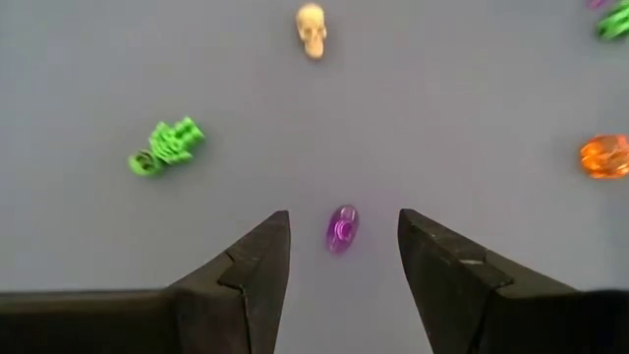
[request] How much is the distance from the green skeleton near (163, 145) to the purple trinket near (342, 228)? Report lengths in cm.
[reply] 9.4 cm
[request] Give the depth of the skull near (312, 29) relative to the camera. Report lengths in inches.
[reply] 6.3 in
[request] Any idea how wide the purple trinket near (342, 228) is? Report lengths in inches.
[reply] 0.6 in
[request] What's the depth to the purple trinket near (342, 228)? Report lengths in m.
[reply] 0.157 m
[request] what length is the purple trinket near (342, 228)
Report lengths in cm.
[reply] 2.5 cm
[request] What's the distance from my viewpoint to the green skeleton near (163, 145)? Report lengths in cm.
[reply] 14.8 cm
